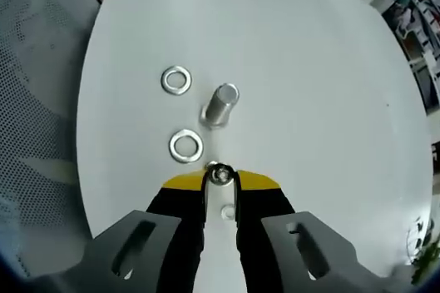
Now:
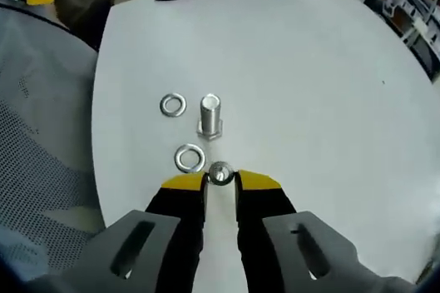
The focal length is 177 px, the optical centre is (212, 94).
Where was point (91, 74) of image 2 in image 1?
[90, 26]
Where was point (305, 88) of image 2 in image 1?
[317, 93]
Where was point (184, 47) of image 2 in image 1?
[199, 16]
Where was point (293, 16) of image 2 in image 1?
[317, 12]
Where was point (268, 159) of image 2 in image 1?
[267, 161]
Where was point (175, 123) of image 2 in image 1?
[175, 102]
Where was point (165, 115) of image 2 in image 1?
[165, 90]
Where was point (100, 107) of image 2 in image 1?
[92, 68]
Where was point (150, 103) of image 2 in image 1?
[151, 73]
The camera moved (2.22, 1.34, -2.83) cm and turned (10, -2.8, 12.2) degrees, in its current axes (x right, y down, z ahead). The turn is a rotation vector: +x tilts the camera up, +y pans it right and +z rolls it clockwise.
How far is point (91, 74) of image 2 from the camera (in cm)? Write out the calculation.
Same point in image 1: (90, 26)
Lens distortion: too large to triangulate
Depth ≈ 27.9 cm
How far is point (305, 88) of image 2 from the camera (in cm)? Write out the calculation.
Same point in image 1: (317, 93)
Lens distortion: too large to triangulate
Depth ≈ 25.9 cm
